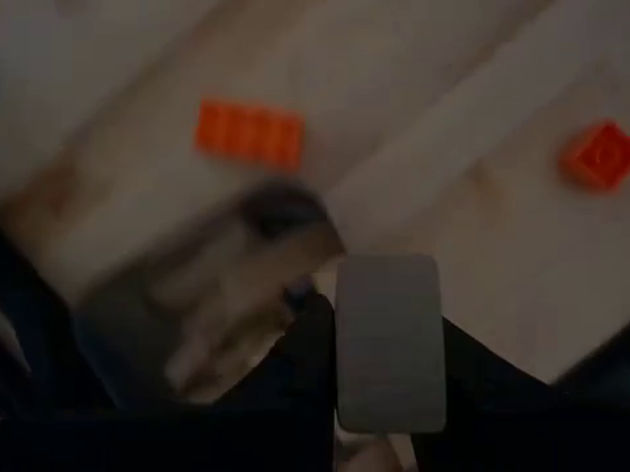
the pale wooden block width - 18 mm
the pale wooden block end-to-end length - 31 mm
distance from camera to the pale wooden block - 72 mm
